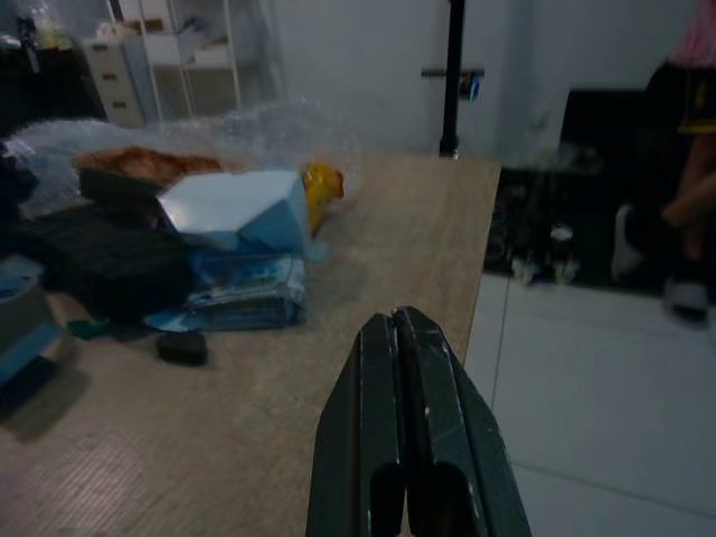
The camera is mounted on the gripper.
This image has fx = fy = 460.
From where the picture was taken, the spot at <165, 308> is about 31.8 cm away.
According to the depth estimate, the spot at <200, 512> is 20.2 cm from the camera.
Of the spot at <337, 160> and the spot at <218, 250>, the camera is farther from the spot at <337, 160>.
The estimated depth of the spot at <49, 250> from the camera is 35.2 cm.
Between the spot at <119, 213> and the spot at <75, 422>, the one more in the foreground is the spot at <75, 422>.
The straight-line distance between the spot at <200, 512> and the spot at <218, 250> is 17.9 cm.
